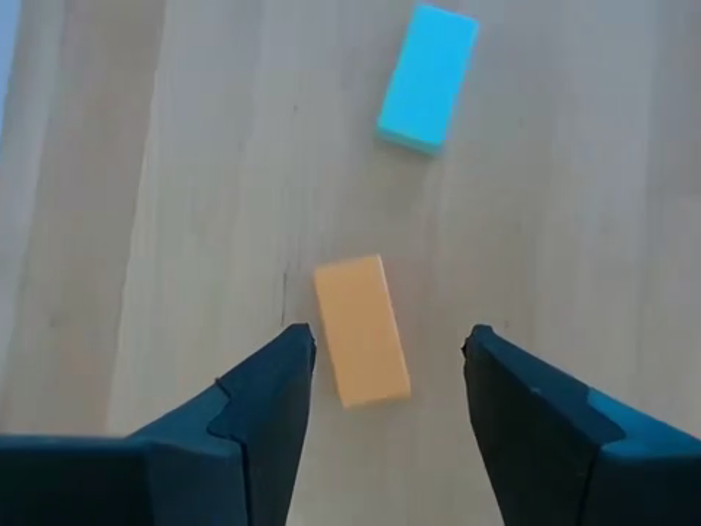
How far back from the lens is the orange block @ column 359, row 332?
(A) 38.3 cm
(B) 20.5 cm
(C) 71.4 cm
(B) 20.5 cm
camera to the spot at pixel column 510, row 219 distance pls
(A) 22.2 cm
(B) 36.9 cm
(A) 22.2 cm
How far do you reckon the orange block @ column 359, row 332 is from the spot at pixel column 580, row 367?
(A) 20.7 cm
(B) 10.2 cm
(B) 10.2 cm
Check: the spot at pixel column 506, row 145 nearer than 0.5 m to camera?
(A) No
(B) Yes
(B) Yes
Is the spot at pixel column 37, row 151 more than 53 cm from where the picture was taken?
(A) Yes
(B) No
(B) No
